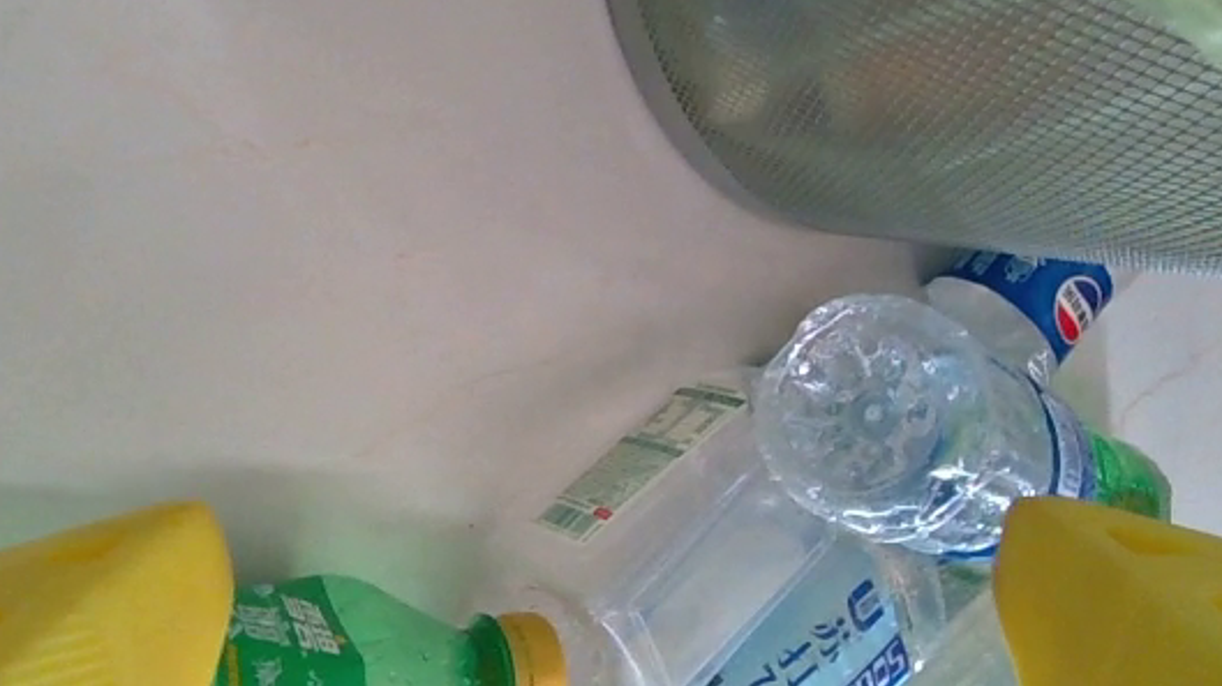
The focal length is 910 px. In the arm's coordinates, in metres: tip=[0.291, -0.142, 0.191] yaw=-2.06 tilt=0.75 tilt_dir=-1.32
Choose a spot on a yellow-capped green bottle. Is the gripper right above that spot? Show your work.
Yellow-capped green bottle: at (363, 673)
Where the gripper would land: (237, 360)
Offset right in the picture ≈ 0.016 m
Offset up in the picture ≈ -0.065 m
Picture right, in the arm's axes = (cos(yaw), sin(yaw)) = (cos(-2.06), sin(-2.06)) = (-0.470, -0.883)
Picture up, in the arm's axes = (-sin(yaw), cos(yaw)) = (0.883, -0.470)
Move = offset right · picture right + offset up · picture up = 0.016 · (-0.470, -0.883) + (-0.065) · (0.883, -0.470) = (-0.065, 0.016) m
New position = tip + move = (0.291, -0.142) + (-0.065, 0.016) = (0.226, -0.126) m
Length of the move = √((-0.065)² + 0.016²) = 0.067 m
Lined up (within 0.02 m)? 0.067 ≥ 0.02, so no
